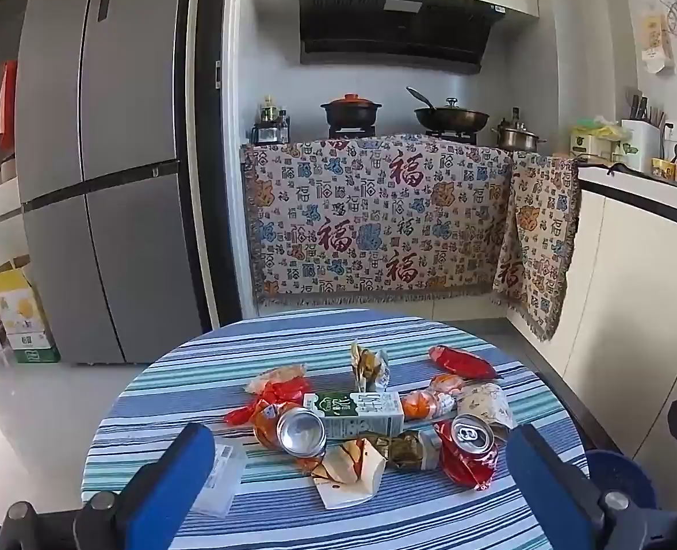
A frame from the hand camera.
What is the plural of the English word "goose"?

The plural of "goose" is "geese".

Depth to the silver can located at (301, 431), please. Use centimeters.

34.6 centimeters

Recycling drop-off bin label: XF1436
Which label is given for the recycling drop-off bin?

The recycling drop-off bin is labelled XF1436.

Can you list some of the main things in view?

Fridge, range hood, pots, patterned cloth, table, cans, wrappers

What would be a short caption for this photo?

Crumpled packaging on a striped kitchen table

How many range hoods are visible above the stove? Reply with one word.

One

